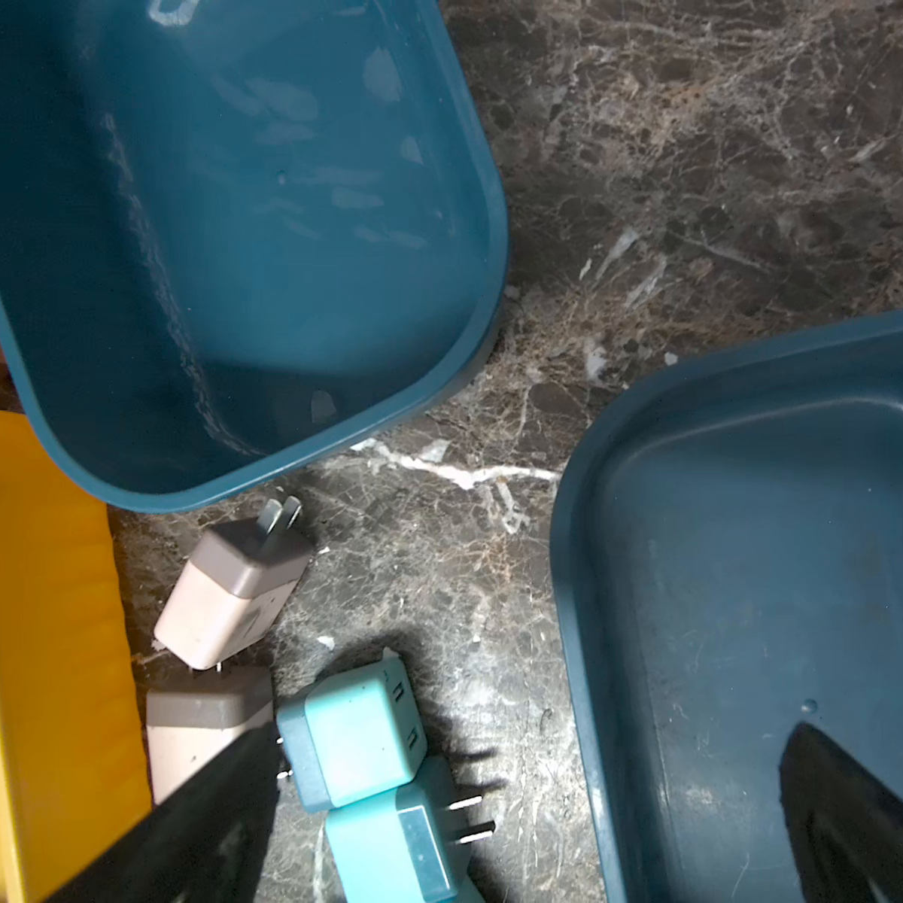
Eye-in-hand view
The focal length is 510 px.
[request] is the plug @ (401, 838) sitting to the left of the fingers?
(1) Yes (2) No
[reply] 1
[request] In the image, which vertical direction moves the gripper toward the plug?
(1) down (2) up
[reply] 1
